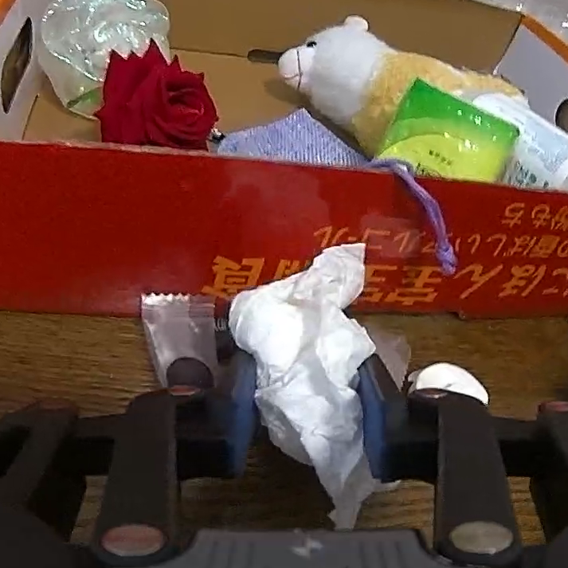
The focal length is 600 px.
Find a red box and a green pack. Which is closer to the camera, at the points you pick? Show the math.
Red box: at (122, 236), depth ≈ 16.7 cm
Green pack: at (444, 141), depth ≈ 23.1 cm
Comparison: 16.7 < 23.1
Answer: red box
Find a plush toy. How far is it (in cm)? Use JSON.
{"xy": [377, 77], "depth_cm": 28.3}
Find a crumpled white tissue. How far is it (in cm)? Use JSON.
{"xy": [309, 364], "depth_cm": 13.6}
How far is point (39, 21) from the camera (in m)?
0.275
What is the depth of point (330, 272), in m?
0.169
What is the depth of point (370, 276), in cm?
20.1
